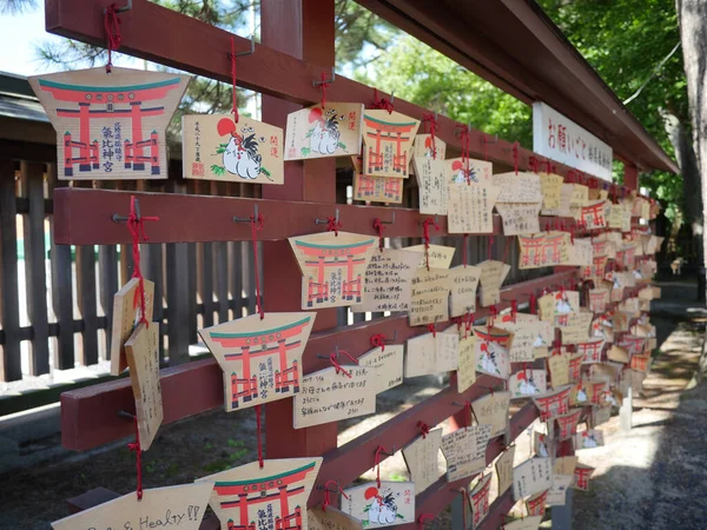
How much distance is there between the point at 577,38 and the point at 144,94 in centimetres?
1087

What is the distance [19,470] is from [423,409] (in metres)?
3.35

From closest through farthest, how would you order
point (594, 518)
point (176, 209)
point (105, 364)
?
point (176, 209) < point (594, 518) < point (105, 364)

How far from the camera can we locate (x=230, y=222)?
4.10ft

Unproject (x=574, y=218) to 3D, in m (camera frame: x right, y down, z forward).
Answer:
(1.31, -0.28, 3.44)

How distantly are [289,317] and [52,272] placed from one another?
3.61 meters

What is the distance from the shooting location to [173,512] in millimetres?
1137

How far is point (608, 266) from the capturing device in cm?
439

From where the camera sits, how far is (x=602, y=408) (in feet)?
13.2

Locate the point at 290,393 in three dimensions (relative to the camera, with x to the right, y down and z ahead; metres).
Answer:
(-0.15, 0.30, 1.38)

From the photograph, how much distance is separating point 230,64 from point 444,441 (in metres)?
1.57

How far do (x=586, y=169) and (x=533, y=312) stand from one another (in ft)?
4.55

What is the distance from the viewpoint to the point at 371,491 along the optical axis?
69.1 inches

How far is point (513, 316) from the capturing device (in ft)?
8.64

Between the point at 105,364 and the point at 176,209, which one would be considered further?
the point at 105,364

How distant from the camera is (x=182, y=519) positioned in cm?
115

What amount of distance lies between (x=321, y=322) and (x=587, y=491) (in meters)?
3.36

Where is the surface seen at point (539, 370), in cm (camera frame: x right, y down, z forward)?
(94, 54, 296)

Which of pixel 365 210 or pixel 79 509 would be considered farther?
pixel 365 210

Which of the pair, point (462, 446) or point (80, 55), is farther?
point (80, 55)

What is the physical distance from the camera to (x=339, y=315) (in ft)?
21.3

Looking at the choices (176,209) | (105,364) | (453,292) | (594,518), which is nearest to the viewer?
(176,209)

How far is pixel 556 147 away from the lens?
11.0 feet
